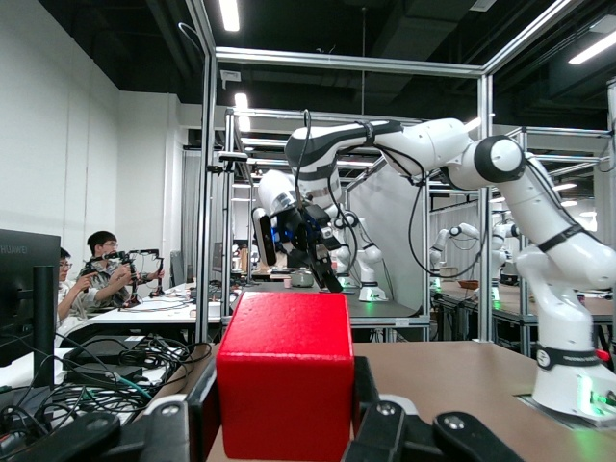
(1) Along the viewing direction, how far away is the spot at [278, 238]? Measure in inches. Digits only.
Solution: 28.6
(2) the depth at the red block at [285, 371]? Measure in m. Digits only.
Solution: 0.125
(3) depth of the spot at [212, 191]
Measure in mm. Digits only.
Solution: 1500
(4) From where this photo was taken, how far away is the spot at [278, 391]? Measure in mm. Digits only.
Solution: 127
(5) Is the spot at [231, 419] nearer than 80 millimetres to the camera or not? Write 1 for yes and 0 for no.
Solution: 0
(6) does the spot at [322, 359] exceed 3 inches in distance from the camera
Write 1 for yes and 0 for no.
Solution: 1
